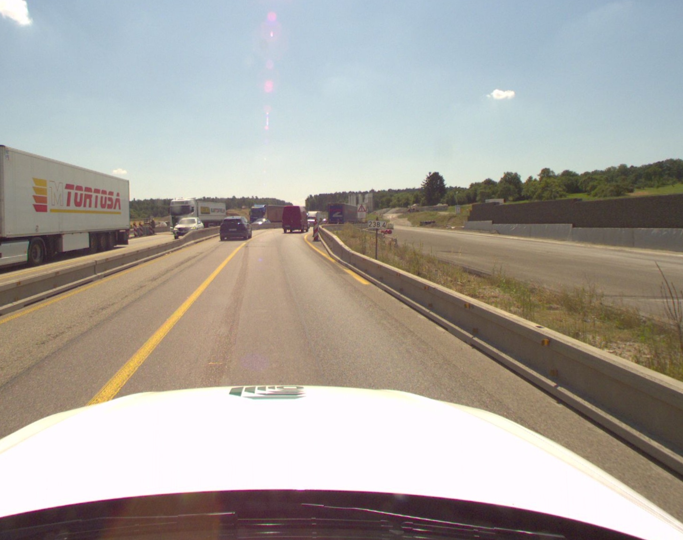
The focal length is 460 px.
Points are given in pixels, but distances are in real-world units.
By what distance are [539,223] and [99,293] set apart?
65.8m

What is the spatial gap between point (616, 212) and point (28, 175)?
181ft

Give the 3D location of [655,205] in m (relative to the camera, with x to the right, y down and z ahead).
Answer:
(28.47, -6.24, 48.10)

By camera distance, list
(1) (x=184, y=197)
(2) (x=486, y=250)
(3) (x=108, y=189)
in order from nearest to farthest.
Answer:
(3) (x=108, y=189)
(2) (x=486, y=250)
(1) (x=184, y=197)

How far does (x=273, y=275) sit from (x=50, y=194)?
10.5 m

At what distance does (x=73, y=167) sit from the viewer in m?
17.6

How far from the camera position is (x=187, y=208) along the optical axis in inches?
1870

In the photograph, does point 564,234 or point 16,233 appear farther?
point 564,234

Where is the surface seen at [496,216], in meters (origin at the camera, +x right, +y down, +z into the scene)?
(23.88, -8.78, 78.35)

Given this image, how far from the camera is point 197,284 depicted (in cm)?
996

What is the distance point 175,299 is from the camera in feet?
26.7

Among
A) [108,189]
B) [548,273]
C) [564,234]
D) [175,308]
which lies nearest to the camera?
[175,308]

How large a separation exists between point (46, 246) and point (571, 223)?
191 ft

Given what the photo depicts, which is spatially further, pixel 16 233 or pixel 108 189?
pixel 108 189

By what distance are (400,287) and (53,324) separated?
5.94 meters

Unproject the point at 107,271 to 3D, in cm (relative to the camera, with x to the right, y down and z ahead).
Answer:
(-648, 10, 1169)

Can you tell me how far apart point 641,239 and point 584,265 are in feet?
78.7

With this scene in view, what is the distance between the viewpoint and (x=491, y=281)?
16828 millimetres

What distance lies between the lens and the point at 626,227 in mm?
51886

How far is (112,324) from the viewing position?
6.19m

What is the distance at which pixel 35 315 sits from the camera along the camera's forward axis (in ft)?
21.9

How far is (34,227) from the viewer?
47.4ft

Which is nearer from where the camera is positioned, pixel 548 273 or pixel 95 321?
pixel 95 321
